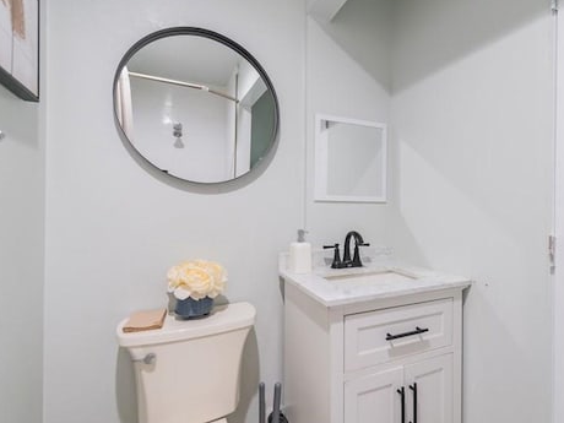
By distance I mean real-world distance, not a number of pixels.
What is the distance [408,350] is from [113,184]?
1.31 metres

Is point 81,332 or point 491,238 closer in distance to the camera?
point 491,238

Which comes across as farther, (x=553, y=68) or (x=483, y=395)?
(x=483, y=395)

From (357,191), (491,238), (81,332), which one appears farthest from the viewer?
(357,191)

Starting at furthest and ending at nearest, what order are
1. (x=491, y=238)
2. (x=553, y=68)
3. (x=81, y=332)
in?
(x=81, y=332), (x=491, y=238), (x=553, y=68)

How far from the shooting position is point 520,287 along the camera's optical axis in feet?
3.10

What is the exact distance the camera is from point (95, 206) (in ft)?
4.24

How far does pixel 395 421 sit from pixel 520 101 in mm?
1248

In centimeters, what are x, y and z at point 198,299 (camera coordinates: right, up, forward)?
(-30, -34, 119)

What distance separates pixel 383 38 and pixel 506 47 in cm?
80

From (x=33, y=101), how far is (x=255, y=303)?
1085 millimetres

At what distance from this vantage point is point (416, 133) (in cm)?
145

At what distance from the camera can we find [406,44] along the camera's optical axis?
1546 mm

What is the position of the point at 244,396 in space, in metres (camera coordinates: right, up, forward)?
(-0.16, -0.86, 1.43)

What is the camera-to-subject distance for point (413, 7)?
1504mm

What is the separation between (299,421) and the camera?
1252 millimetres

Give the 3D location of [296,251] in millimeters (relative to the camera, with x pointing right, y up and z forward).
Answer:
(80, -186, 1367)

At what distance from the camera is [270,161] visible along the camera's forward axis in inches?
58.1

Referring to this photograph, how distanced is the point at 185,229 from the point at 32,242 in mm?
477

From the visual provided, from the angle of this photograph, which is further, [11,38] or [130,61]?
[130,61]

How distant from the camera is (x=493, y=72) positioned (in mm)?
1053

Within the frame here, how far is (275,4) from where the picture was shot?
1.49 metres

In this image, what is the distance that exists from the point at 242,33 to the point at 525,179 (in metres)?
1.35
